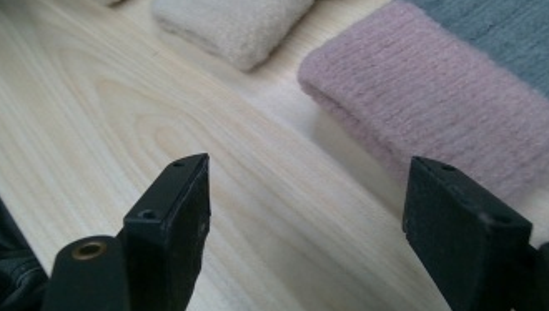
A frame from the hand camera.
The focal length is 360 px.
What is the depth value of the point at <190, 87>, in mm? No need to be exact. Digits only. 167
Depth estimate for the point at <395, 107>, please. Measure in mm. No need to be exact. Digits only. 113
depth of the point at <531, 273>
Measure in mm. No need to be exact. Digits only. 62
